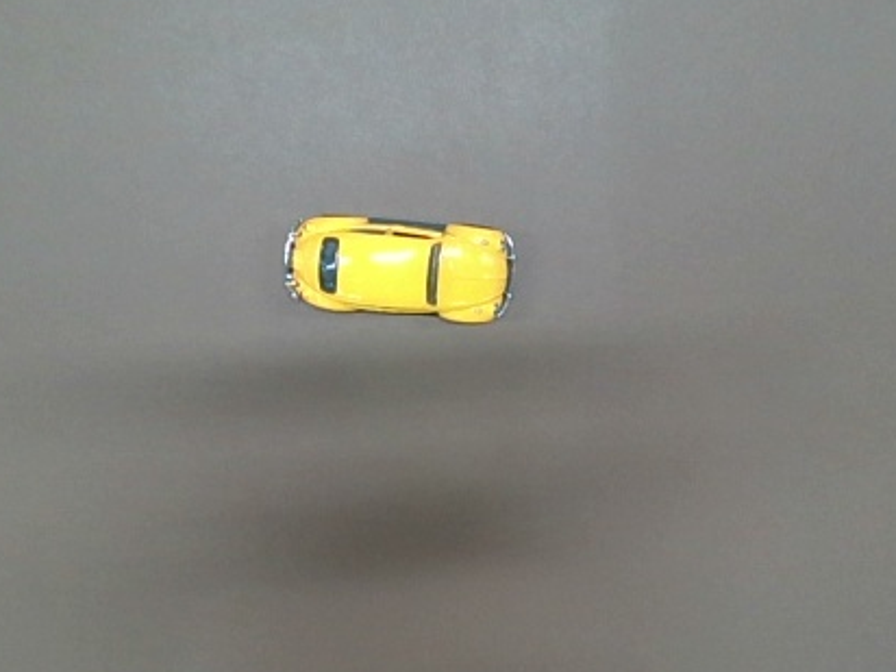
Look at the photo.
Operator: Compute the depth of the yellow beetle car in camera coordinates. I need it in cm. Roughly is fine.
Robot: 39 centimetres.
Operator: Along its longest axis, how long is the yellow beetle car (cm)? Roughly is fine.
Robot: 11 centimetres.
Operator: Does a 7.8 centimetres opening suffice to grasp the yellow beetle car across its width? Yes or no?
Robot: Yes.
